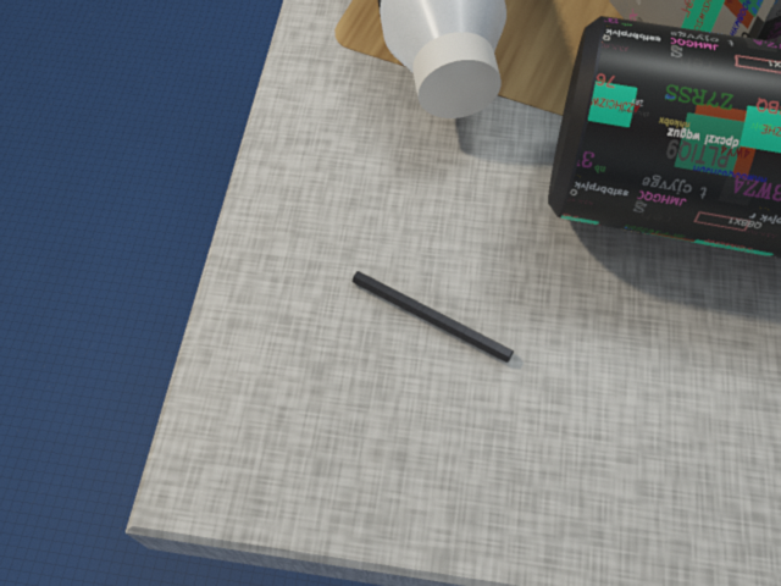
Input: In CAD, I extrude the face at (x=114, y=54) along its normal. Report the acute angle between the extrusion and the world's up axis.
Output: 0 degrees
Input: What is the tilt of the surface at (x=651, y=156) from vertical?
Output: 38 degrees
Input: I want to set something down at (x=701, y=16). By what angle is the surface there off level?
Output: 90 degrees
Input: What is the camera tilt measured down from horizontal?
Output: 62 degrees
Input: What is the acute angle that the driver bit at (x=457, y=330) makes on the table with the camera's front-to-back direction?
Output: 57 degrees
